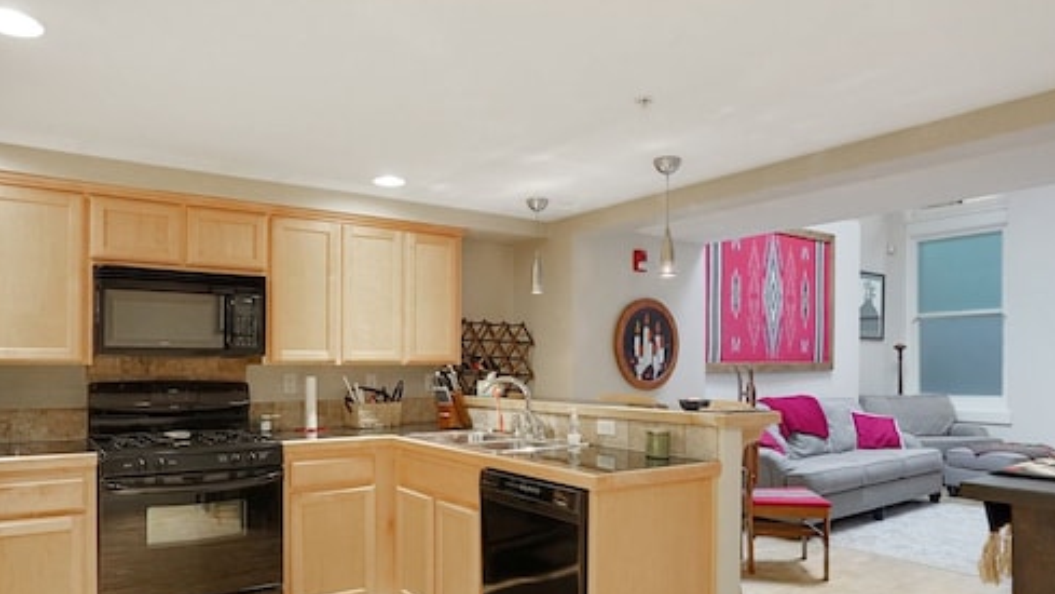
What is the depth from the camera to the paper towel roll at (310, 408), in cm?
414.1
